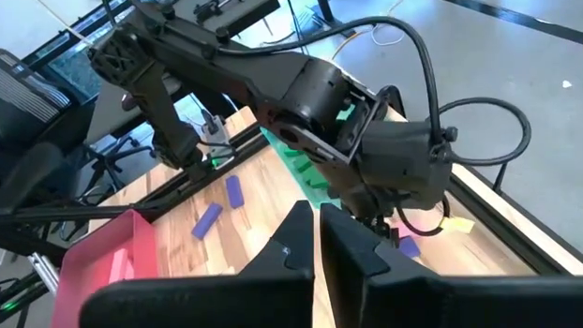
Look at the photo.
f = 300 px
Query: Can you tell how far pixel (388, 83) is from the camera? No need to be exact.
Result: 6 ft.
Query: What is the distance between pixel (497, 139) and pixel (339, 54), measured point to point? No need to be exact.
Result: 4 ft.
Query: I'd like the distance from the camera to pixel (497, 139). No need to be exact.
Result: 4 ft.
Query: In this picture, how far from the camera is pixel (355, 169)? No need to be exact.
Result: 1 ft.
